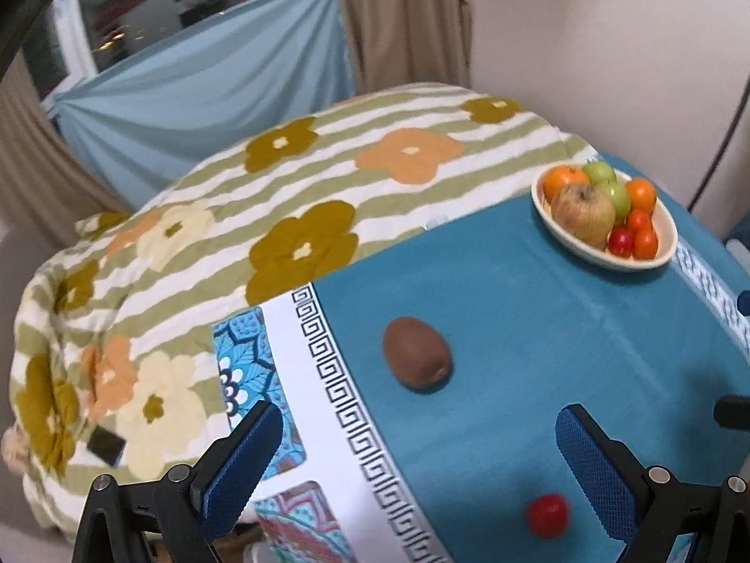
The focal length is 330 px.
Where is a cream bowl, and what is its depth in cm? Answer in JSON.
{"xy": [663, 254], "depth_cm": 30.1}
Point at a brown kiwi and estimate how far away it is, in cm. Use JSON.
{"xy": [417, 356], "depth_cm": 24.9}
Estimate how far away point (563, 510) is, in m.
0.18
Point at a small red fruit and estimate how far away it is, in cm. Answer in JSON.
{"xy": [547, 515], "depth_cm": 18.2}
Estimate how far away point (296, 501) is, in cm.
21.7
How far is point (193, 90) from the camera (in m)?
0.85
